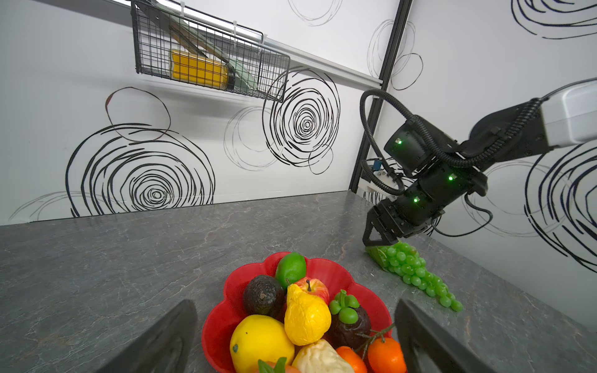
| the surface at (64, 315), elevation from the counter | 0.0 centimetres |
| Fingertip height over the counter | 21.5 centimetres |
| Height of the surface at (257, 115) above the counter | 24.3 centimetres |
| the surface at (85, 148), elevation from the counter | 13.0 centimetres |
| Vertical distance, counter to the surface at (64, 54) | 30.0 centimetres |
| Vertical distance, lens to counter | 29.6 centimetres |
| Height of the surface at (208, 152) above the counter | 12.9 centimetres |
